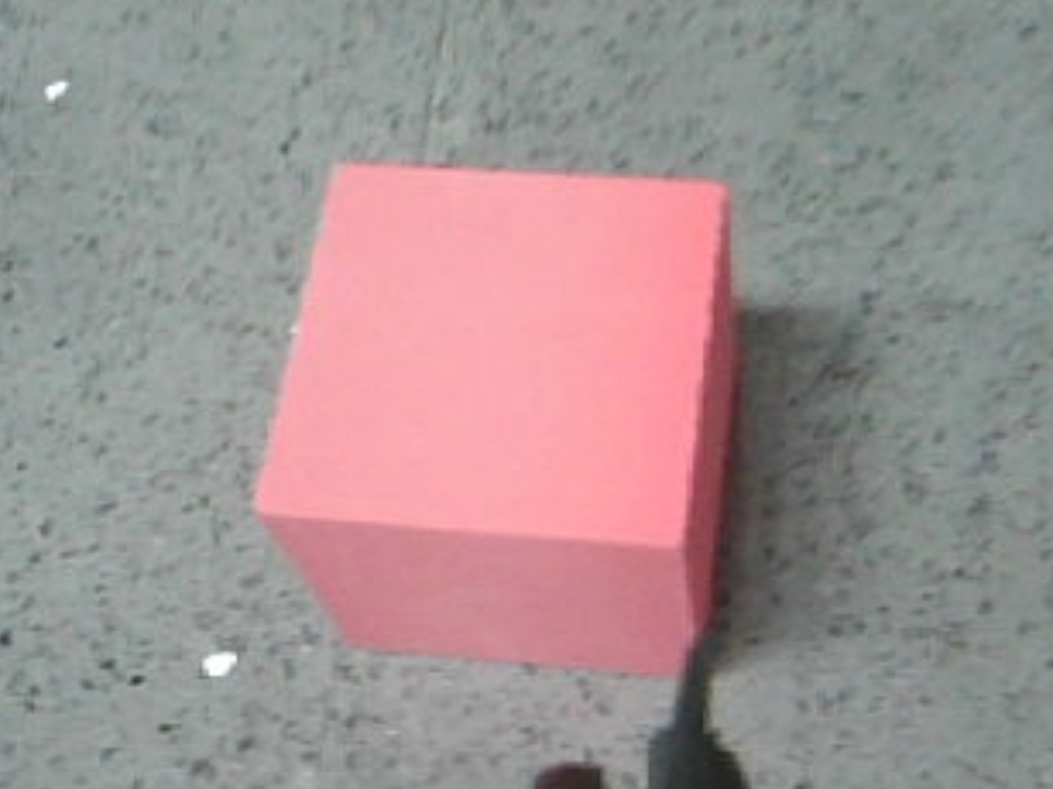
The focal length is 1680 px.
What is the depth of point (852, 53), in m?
0.339
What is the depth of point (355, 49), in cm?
35.0
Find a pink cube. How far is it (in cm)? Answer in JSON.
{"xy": [495, 468], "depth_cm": 23.9}
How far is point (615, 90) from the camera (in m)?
0.340
